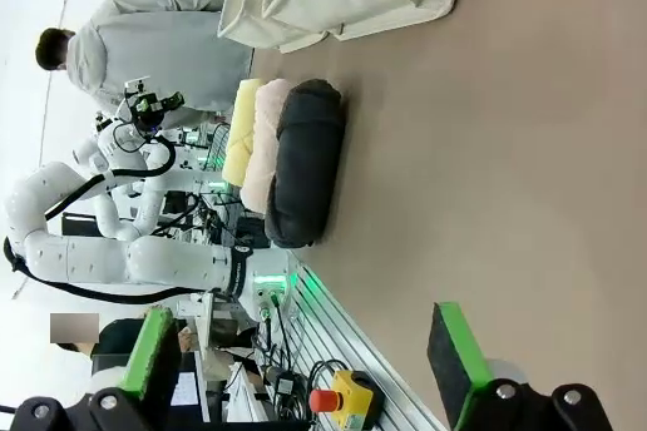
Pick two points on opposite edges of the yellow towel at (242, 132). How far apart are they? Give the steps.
Real size ≈ 21.5 cm
Endpoints: (233, 184), (252, 79)
Apparent size = √((252 - 233)² + (184 - 79)²) = 107 px
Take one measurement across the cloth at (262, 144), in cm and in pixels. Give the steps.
Real size ≈ 21.0 cm
Endpoints: (249, 208), (277, 79)
Apparent size = √((277 - 249)² + (208 - 79)²) = 132 px
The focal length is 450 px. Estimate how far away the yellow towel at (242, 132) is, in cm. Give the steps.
Distance from the camera = focal length · real size / apparent size = 450 · 21.5 / 107 = 90.4 cm
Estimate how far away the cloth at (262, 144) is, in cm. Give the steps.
Distance from the camera = focal length · real size / apparent size = 450 · 21.0 / 132 = 71.6 cm
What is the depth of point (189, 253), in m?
1.067
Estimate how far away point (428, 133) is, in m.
0.394
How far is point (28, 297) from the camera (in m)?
4.411
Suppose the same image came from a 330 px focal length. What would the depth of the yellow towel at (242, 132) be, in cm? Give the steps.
Distance from the camera = focal length · real size / apparent size = 330 · 21.5 / 107 = 66.3 cm
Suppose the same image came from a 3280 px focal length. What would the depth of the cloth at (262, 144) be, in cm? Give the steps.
Distance from the camera = focal length · real size / apparent size = 3280 · 21.0 / 132 = 521.8 cm
